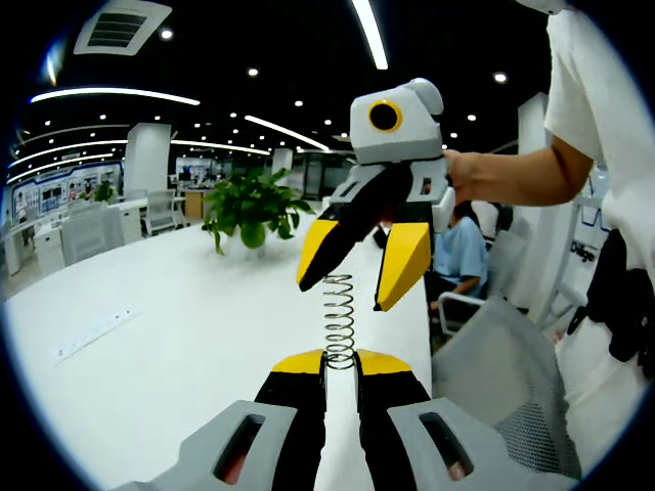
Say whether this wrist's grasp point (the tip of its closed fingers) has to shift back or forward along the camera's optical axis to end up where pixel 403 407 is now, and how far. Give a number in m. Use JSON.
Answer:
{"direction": "back", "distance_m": 0.062}

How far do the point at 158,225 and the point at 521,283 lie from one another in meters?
3.548

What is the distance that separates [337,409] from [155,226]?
298.3 centimetres

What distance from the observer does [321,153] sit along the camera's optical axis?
211.00 inches

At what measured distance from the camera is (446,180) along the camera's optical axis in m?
0.134

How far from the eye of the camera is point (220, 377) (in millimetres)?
246

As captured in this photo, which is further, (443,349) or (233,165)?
(233,165)

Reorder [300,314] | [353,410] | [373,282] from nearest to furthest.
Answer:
1. [353,410]
2. [300,314]
3. [373,282]

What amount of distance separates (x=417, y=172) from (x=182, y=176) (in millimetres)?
6593

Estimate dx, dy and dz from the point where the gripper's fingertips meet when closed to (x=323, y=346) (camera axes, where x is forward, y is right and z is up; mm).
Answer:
(239, -25, -111)

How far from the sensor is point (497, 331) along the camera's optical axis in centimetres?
23.4

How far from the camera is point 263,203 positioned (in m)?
0.591

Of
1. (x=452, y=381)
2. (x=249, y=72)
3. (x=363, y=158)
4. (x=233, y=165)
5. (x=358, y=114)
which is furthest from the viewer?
(x=233, y=165)

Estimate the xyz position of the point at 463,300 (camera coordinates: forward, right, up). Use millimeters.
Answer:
(913, 620, -247)

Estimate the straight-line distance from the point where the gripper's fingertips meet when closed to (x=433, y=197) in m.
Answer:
0.108

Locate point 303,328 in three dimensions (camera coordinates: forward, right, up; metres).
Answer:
(0.395, -0.063, -0.152)

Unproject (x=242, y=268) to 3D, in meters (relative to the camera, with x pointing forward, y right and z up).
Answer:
(0.616, -0.286, -0.057)

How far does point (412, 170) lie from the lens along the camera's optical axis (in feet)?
0.514

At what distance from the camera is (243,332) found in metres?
0.354

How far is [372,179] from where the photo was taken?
16.5cm

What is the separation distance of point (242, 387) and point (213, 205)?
0.596 m

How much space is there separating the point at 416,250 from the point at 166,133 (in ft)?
20.015

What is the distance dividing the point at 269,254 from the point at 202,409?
603mm

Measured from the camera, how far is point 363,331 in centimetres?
40.3

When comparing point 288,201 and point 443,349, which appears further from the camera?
point 288,201

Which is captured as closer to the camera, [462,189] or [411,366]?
[462,189]

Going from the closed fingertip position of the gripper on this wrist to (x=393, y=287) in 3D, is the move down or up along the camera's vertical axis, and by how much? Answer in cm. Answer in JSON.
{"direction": "up", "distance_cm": 4.0}
